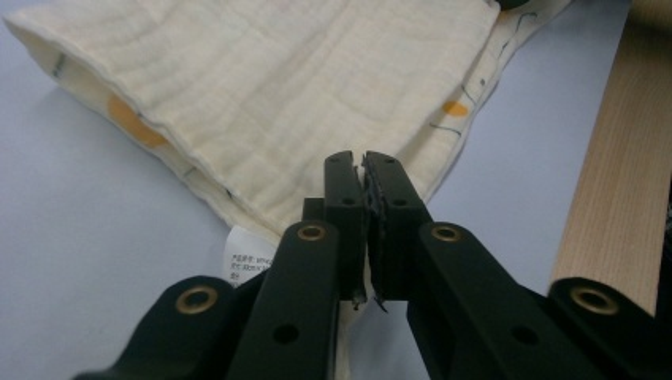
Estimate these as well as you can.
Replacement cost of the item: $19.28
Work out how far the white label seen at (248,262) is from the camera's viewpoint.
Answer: I'd estimate 3.6 inches.
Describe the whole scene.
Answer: A black two-fingered gripper with brass-colored rings at its joints reaches in from the bottom of the view. In front of it, a folded cream cloth with orange patches and a small white tag lies on a pale bluish surface. A strip with a light wood grain runs along the right side.
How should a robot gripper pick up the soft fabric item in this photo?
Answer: Pinch a folded edge gently
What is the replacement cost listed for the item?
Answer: The listed replacement cost is $19.28.
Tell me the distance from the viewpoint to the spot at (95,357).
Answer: The depth is 3.6 inches.
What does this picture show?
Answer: A black robotic gripper is positioned over a folded cream cloth lying on a pale surface.
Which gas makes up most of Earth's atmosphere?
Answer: Nitrogen
